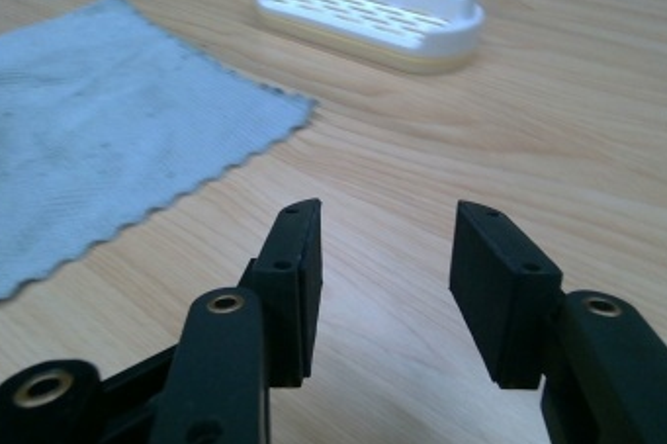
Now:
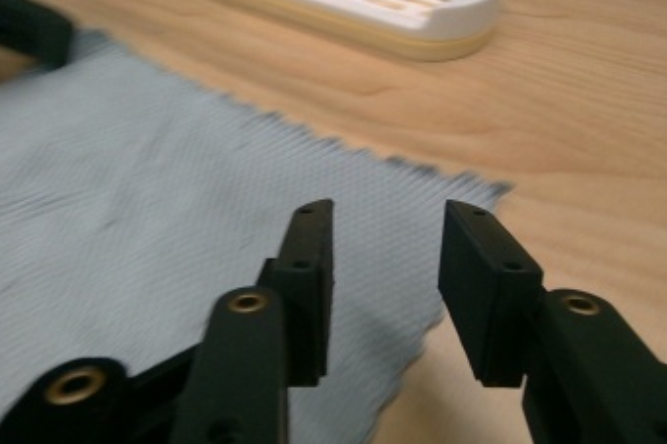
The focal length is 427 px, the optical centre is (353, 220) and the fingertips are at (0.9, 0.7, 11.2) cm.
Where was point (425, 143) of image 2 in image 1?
[417, 129]
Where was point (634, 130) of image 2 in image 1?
[580, 127]
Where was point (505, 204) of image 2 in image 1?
[478, 171]
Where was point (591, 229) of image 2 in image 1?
[542, 190]
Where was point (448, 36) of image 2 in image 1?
[438, 54]
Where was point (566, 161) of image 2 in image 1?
[526, 145]
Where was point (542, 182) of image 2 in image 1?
[507, 158]
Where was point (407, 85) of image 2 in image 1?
[405, 90]
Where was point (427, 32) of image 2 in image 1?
[421, 51]
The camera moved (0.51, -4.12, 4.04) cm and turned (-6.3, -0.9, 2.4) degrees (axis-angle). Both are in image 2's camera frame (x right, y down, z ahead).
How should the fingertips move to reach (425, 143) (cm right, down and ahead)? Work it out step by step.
In image 1: (417, 129)
Lens distortion: small
Corrected for the turn = (417, 129) rotated by (6.3, 0.9, -2.4) degrees = (421, 75)
Shift in y = 75 - 143 = -68 px
Pixels from centre = 75 - 220 = -145 px
Depth = (focal length * move down - pixels from centre * move ahead) / shift = (427 * (-4.12) - (-145) * 4.04) / (-68) = (-1759.24 - (-585.8)) / (-68) = -1173.44 / (-68) = 17.3 cm
Right of the camera = (x - centre x) * depth / focal length = (425 - 353) * 17.3 / 427 = 2.9 cm
Down from the camera = (y - centre y) * depth / focal length = (143 - 220) * 17.3 / 427 = -3.1 cm
Offset = (right, down, depth) - fingertips = (2.9, -3.1, 17.3) - (0.9, 0.7, 11.2) = (2.0, -3.8, 6.1) cm
Between the fingers? no
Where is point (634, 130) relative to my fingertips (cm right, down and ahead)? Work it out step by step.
In image 1: (580, 127)
Lens distortion: small
Corrected for the turn = (580, 127) rotated by (6.3, 0.9, -2.4) degrees = (591, 65)
Shift in y = 65 - 130 = -65 px
Pixels from centre = 65 - 220 = -155 px
Depth = (focal length * move down - pixels from centre * move ahead) / shift = (427 * (-4.12) - (-155) * 4.04) / (-65) = (-1759.24 - (-626.2)) / (-65) = -1133.04 / (-65) = 17.4 cm
Right of the camera: about 11.6 cm
Down from the camera: about -3.7 cm
Offset = (right, down, depth) - fingertips = (11.6, -3.7, 17.4) - (0.9, 0.7, 11.2) = (10.7, -4.4, 6.2) cm
Between the fingers? no
